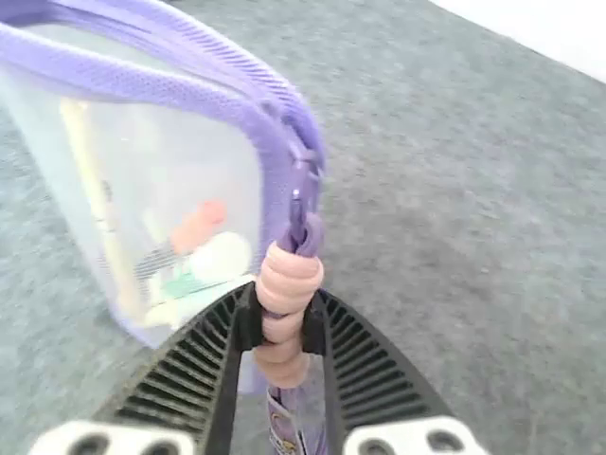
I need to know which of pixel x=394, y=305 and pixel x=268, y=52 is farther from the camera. pixel x=268, y=52
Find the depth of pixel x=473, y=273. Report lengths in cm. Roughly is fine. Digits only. 31
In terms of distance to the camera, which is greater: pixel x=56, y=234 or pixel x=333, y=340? pixel x=56, y=234
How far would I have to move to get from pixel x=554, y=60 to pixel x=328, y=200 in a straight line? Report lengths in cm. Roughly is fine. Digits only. 25
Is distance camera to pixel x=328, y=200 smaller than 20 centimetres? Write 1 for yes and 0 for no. 0
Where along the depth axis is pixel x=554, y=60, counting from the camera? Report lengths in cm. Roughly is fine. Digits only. 39
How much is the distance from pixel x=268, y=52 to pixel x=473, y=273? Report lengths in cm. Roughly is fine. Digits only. 29
